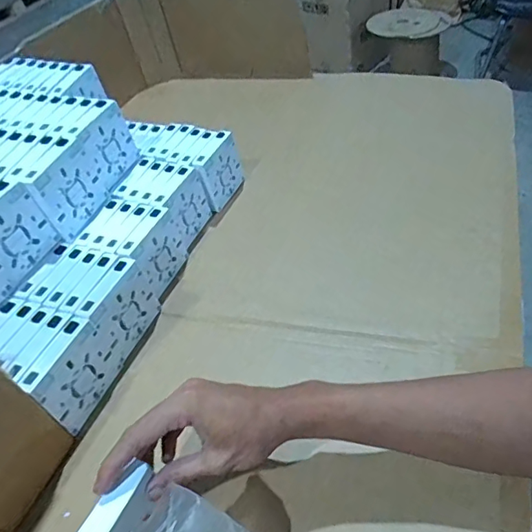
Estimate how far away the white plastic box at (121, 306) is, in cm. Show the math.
Endpoints: (102, 253), (126, 357)
Actual size ≈ 12.1 cm
Size in pixels = √((126 - 102)² + (357 - 253)²) = 107 px
Focal length ≈ 480 px
Depth = focal length × actual size / size in pixels = 480 × 12.1 / 107 = 54.3 cm
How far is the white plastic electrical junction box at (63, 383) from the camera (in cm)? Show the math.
Endpoints: (110, 331), (42, 407)
Actual size ≈ 10.2 cm
Size in pixels = √((110 - 42)² + (407 - 331)²) = 102 px
Depth = focal length × actual size / size in pixels = 480 × 10.2 / 102 = 48.0 cm
